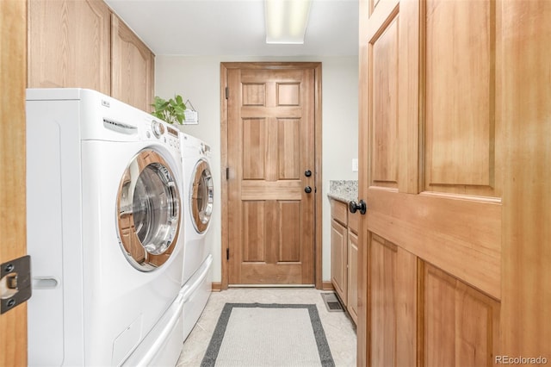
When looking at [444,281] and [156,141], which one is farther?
[156,141]

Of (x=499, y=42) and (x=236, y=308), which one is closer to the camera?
(x=499, y=42)

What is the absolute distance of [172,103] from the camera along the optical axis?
210 cm

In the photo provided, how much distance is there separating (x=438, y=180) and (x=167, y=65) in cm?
261

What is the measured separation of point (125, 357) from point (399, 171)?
1.15 metres

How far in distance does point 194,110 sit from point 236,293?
1749 mm

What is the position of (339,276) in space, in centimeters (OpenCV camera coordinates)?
(52, 76, 218)

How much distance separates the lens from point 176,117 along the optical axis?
2117mm

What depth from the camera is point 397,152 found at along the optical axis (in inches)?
33.1

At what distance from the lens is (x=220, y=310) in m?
2.14

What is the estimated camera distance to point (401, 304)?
80 cm

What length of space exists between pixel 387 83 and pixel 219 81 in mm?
1973

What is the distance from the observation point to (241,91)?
100.0 inches

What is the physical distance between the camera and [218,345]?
170cm

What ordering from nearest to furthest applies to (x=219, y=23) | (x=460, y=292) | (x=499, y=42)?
(x=499, y=42) → (x=460, y=292) → (x=219, y=23)

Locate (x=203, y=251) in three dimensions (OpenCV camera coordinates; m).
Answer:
(-0.55, 0.52, 2.04)

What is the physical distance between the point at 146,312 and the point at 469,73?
132cm

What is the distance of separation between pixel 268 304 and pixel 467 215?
2.00 m

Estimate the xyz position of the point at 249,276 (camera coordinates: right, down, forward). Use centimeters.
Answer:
(-25, 89, 256)

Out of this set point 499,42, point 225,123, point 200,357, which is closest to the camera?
point 499,42

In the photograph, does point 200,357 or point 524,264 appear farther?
point 200,357

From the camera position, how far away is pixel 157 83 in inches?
100.0

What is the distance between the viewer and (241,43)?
90.9 inches
